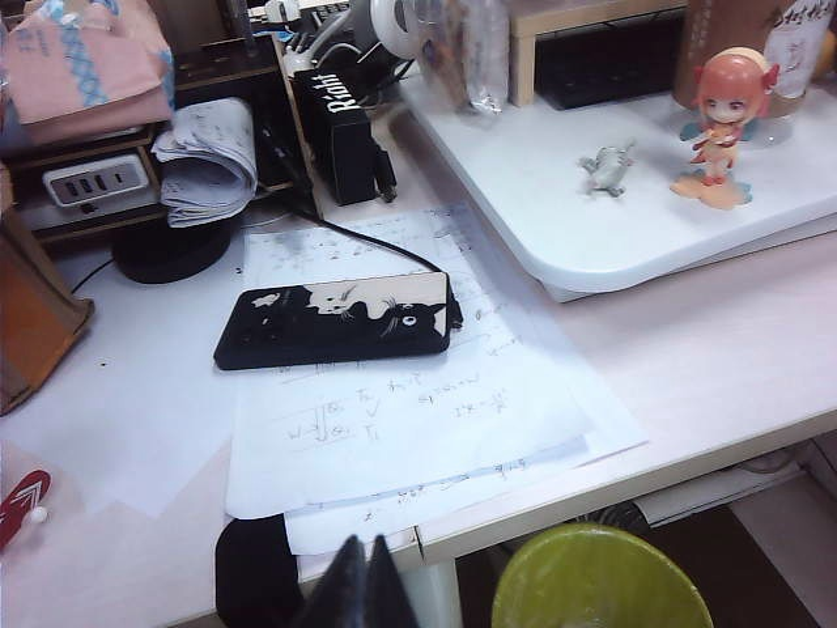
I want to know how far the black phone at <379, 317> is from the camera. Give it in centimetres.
42.3 cm or so.
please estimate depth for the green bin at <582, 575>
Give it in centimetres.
Somewhere near 82.6 cm.
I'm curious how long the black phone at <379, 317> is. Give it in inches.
Roughly 6.6 in at its longest.
